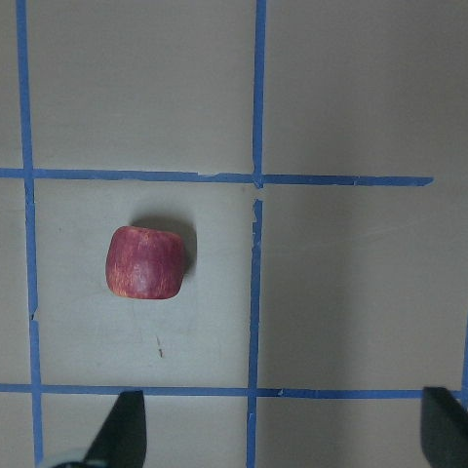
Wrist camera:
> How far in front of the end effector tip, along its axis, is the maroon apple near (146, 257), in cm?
26.7 cm
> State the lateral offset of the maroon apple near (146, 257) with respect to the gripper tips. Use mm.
left by 107 mm
